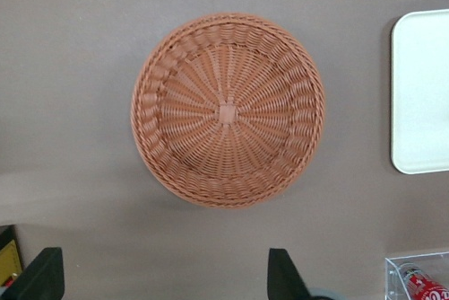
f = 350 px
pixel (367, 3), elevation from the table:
0.0 cm
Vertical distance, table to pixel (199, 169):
1.6 cm
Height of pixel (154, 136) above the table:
2.8 cm
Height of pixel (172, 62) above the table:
2.6 cm
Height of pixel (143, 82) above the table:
5.5 cm
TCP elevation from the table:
42.5 cm
